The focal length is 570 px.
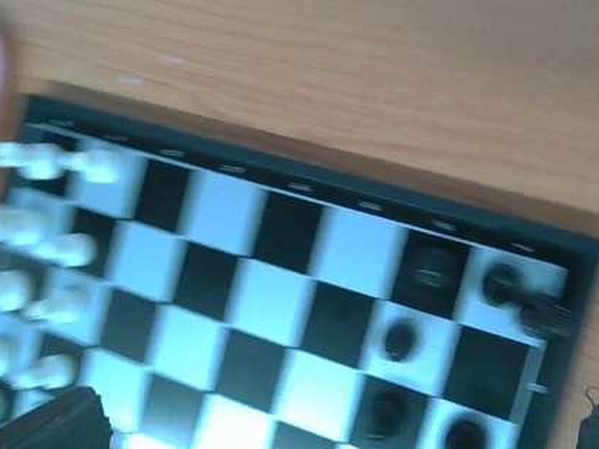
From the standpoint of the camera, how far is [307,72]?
0.27 metres

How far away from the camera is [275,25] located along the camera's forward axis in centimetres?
27.1

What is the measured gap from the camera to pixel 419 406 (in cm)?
22.7

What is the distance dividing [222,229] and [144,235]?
40 millimetres

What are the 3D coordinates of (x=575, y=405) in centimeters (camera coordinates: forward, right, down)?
(22.3, 11.4, 7.5)

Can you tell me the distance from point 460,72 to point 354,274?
0.326 ft

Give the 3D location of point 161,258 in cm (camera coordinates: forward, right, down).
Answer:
(26.7, -6.3, 1.6)

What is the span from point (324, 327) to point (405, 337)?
3.5 cm

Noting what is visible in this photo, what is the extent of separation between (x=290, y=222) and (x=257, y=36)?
94 mm

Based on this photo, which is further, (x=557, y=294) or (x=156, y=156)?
(x=156, y=156)

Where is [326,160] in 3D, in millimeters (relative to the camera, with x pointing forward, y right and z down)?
(260, 13, -29)

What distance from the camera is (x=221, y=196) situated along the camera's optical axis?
0.26m

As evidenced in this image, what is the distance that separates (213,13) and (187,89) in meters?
0.04

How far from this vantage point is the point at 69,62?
1.002ft

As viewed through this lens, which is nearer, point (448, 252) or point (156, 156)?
point (448, 252)

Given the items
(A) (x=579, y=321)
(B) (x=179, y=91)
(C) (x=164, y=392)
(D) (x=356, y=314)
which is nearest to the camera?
(A) (x=579, y=321)

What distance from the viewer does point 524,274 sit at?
0.710 feet

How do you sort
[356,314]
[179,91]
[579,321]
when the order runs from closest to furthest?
[579,321], [356,314], [179,91]

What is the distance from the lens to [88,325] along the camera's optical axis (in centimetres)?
27.8

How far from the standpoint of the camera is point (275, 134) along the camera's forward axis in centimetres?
26.8

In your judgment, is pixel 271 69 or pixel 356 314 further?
pixel 271 69

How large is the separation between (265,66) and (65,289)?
0.477 ft

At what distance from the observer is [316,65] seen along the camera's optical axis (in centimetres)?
26.4
